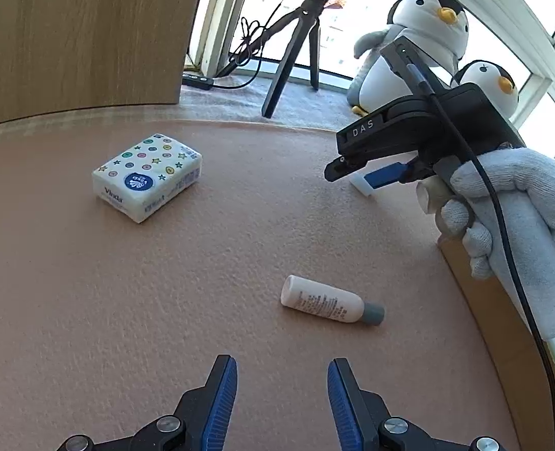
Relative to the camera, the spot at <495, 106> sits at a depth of 6.1 inches.
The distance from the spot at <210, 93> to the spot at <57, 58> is 8.5 inches.
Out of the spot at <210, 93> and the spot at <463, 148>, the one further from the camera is the spot at <210, 93>.
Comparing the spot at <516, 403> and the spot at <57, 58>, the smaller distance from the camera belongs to the spot at <516, 403>.
